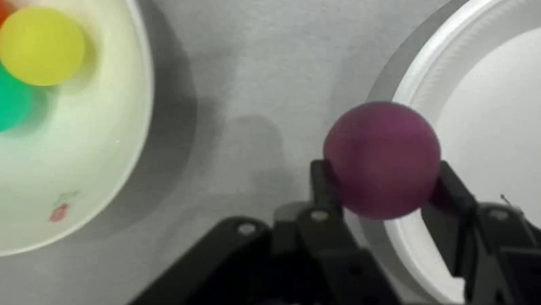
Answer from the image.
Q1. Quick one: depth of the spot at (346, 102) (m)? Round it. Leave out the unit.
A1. 0.29

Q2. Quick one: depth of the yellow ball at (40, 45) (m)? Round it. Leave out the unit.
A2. 0.25

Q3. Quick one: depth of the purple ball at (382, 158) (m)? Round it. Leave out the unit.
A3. 0.16

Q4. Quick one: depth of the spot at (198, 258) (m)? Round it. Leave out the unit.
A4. 0.11

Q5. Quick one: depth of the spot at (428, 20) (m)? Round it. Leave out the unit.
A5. 0.28

